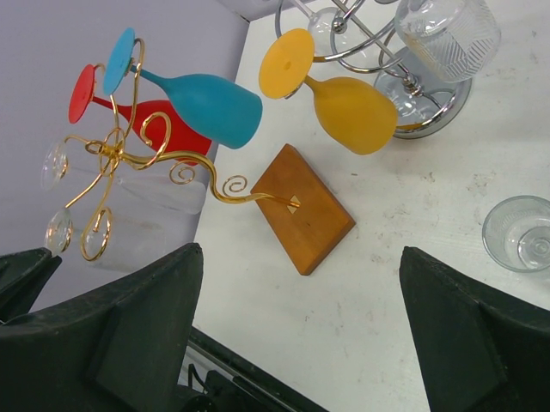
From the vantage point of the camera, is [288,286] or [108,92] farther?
[288,286]

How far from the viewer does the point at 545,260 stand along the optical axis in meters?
0.35

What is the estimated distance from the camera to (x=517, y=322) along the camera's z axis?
69mm

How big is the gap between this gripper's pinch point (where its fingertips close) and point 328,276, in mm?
441

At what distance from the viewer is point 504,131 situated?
43.3 cm

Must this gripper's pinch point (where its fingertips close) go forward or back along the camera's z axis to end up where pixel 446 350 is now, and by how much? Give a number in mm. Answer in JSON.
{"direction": "back", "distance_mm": 51}

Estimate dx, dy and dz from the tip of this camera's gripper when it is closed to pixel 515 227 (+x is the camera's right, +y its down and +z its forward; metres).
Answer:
(0.220, 0.002, 0.188)

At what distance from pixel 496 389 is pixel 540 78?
0.48 m

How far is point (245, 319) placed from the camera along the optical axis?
68.3 centimetres

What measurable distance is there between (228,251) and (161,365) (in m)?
0.66

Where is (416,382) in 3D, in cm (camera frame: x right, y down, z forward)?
(17.5, 21.8, 44.4)

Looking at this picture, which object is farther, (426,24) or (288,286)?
(288,286)

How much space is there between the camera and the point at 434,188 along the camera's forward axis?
1.584 ft

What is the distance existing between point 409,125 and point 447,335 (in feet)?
1.53

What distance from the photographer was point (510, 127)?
42.9 cm

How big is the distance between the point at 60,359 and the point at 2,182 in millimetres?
705

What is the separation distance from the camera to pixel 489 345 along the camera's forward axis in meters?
0.07

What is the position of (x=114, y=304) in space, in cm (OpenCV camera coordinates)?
(-3.6, 2.2, 8.7)

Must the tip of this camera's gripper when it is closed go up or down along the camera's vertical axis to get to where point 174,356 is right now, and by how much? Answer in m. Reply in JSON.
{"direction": "down", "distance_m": 0.030}

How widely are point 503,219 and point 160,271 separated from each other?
325 millimetres

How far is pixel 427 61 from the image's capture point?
324mm

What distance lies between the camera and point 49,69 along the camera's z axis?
662 millimetres

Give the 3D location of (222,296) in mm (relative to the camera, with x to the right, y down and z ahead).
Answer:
(-102, 178, 746)

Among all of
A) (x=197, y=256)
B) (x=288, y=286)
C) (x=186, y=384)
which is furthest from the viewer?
(x=186, y=384)

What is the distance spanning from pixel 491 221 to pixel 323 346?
12.83 inches

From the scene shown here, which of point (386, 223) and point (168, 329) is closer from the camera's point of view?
point (168, 329)

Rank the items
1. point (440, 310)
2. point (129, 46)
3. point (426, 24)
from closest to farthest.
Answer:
point (440, 310), point (426, 24), point (129, 46)
